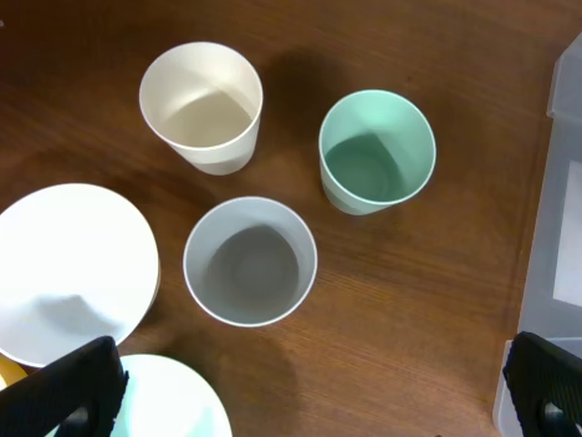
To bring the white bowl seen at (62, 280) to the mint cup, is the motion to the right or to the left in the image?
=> Right.
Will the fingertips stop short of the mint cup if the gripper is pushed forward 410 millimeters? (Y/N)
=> N.
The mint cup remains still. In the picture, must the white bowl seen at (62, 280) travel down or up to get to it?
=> Up.
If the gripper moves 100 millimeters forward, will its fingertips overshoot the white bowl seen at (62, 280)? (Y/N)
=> N.
